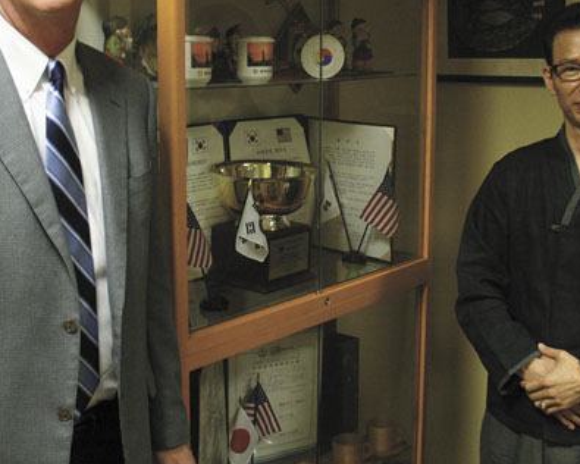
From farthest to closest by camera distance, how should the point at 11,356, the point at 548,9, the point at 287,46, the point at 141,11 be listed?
1. the point at 548,9
2. the point at 287,46
3. the point at 141,11
4. the point at 11,356

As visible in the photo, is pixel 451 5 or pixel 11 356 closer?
pixel 11 356

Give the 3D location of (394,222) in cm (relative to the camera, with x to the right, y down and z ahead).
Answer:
(28, -3, 255)

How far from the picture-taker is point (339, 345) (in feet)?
8.04

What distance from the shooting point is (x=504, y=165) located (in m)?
2.22

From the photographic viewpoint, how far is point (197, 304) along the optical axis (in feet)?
6.51

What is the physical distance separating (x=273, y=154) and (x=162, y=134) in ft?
1.66

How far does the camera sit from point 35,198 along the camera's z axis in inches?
53.6

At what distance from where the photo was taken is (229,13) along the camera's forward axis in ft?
6.56

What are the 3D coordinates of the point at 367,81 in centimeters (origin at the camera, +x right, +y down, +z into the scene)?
(20, -39, 244)

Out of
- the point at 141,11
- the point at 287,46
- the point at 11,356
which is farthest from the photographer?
the point at 287,46

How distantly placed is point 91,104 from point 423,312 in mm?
1358

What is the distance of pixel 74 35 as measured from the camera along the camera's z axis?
1502mm

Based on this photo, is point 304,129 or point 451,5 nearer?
point 304,129

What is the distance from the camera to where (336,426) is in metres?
2.52

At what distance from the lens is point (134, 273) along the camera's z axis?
61.7 inches

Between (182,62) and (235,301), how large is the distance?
0.56 metres

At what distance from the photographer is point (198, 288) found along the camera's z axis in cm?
200

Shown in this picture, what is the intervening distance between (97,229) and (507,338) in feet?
3.37

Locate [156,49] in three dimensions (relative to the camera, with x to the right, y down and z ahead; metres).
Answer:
(-0.26, -0.36, 1.83)

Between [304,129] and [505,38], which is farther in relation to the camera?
[505,38]

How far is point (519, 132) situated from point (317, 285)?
3.02ft

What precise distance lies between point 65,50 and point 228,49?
0.61 metres
